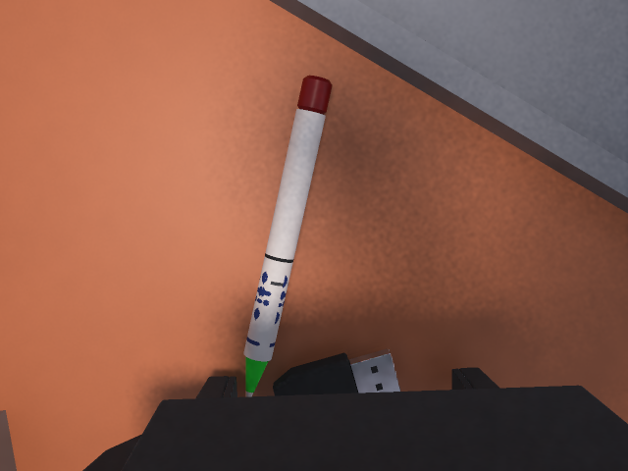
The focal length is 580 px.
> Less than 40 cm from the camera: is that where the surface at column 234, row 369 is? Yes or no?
yes
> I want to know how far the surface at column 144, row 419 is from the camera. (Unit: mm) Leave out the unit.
170
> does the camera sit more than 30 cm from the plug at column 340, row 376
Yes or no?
no
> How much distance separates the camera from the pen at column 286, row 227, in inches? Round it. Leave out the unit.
6
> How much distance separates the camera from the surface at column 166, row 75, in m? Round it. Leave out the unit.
0.16
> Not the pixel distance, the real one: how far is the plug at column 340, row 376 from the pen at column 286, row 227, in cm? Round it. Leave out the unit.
4
